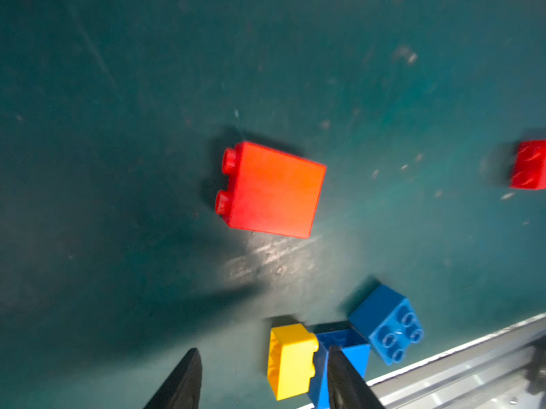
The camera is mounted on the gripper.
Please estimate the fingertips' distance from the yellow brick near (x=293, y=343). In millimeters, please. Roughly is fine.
32 mm in a straight line.
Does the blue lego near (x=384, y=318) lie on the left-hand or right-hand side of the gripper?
Right, as far as I can tell.
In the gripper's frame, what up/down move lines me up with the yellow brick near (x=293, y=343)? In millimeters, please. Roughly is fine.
The gripper should go 21 mm down.
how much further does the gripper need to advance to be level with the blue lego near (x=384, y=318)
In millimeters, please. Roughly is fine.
33 mm along the approach axis.
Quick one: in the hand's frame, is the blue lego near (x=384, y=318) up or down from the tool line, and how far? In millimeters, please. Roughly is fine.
You'd move 22 mm down.
